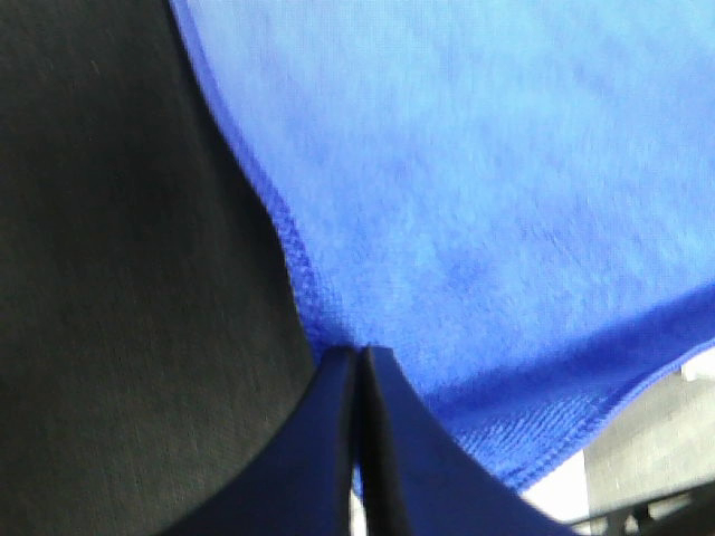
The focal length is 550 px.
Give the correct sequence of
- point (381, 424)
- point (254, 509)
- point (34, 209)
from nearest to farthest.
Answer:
point (254, 509) → point (381, 424) → point (34, 209)

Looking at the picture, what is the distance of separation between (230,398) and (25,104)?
11.7 cm

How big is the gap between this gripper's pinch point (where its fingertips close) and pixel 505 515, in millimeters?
61

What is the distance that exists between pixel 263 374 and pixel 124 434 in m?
0.050

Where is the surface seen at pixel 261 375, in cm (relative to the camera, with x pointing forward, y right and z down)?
(20.8, -3.5, 5.0)

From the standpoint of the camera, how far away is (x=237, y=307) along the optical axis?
0.662 feet

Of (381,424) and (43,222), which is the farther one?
(43,222)

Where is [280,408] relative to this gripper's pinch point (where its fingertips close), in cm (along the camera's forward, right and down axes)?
(9.2, -2.9, 3.2)

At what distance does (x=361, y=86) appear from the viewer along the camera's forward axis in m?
0.212

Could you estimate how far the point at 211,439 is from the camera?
198 millimetres

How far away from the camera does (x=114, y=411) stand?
181mm

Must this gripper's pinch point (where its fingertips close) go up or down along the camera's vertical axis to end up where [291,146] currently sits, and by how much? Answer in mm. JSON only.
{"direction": "up", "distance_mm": 67}

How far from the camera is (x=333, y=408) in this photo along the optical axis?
0.295 ft

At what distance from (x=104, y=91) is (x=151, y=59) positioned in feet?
0.062

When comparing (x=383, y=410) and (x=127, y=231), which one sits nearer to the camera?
(x=383, y=410)

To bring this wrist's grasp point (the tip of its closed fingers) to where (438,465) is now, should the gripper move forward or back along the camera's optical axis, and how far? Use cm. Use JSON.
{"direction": "back", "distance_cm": 4.6}

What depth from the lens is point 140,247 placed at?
18.4 cm

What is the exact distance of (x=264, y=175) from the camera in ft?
0.639

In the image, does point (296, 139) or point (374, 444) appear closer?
point (374, 444)

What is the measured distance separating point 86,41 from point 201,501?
0.159m

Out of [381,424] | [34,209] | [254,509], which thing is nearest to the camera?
[254,509]

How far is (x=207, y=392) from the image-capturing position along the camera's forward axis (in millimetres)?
197

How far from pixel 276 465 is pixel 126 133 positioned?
0.462 feet

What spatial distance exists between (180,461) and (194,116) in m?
0.120

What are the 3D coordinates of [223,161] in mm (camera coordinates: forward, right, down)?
(198, -47, -30)

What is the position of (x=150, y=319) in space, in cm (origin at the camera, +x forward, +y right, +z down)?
(18.6, -6.9, 2.6)

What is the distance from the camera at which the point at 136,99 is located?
183 millimetres
